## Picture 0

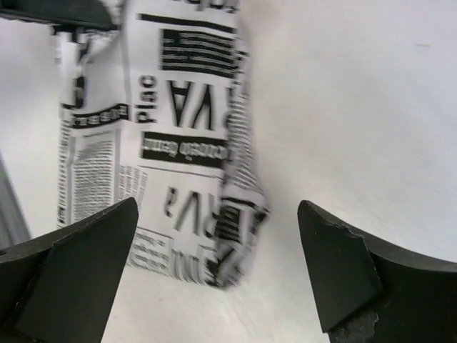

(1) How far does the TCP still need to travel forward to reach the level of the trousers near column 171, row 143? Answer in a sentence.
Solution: The gripper's remaining advance to be level with the trousers near column 171, row 143 is 14.5cm.
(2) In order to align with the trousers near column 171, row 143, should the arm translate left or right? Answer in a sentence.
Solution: The lateral correction needed for the trousers near column 171, row 143 is to the left.
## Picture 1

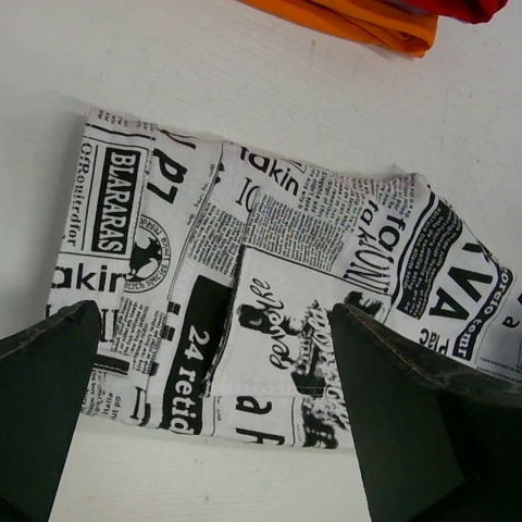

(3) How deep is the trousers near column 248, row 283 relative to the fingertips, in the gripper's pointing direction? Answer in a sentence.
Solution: Only counting the approach direction, the trousers near column 248, row 283 is forward of the fingertip plane by 9.1cm.
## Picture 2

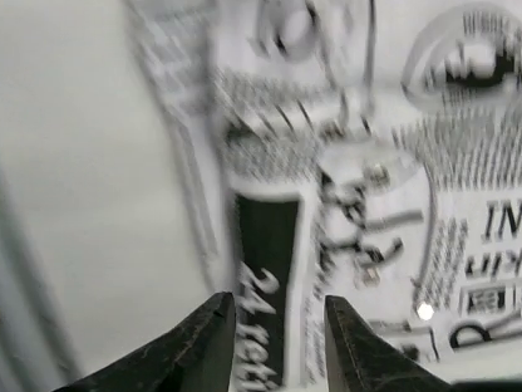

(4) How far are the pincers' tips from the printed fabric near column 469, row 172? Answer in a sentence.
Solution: The separation between the fingertips and the printed fabric near column 469, row 172 measures 11.0cm.
